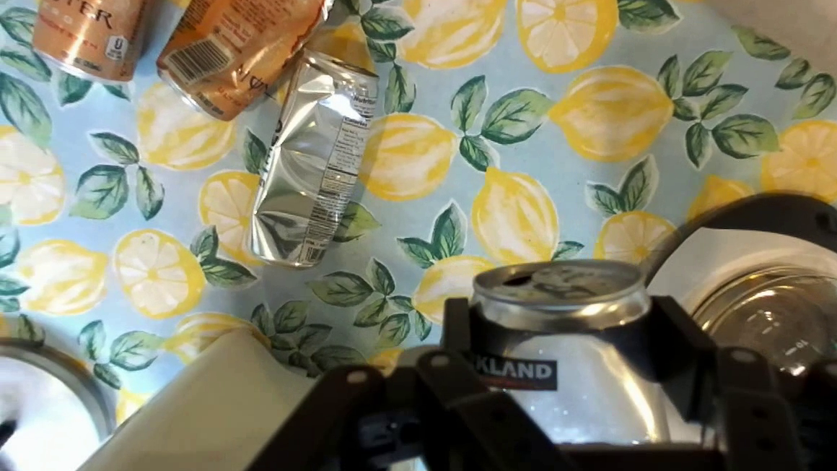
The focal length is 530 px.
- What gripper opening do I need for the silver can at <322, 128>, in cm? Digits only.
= 6.2
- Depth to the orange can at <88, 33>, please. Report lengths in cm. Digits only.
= 33.9
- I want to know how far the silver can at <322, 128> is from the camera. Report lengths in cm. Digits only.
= 36.5
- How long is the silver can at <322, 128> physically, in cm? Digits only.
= 15.1
